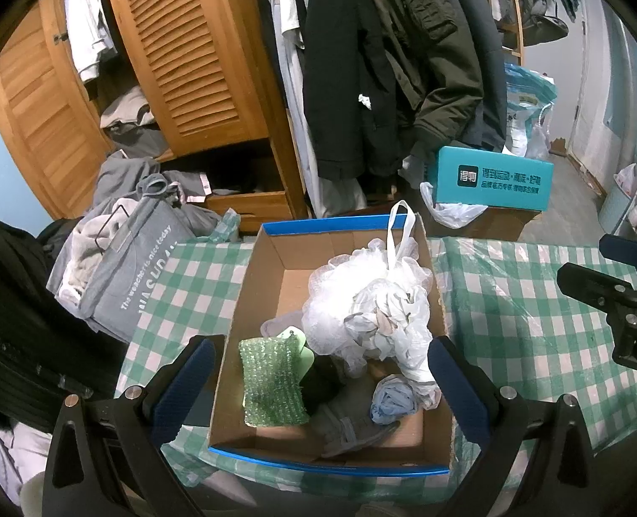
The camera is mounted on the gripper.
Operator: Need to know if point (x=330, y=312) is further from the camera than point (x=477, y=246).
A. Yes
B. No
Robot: B. No
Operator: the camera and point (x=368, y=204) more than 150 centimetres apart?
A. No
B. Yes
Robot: A. No
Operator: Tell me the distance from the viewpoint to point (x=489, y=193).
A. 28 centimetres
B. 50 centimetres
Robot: B. 50 centimetres
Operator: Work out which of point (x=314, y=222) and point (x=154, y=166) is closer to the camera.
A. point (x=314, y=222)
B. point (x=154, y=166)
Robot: A. point (x=314, y=222)
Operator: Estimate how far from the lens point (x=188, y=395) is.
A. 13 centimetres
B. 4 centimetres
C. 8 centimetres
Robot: C. 8 centimetres
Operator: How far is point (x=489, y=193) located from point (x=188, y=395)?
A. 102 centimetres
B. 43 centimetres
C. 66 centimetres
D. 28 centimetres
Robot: C. 66 centimetres
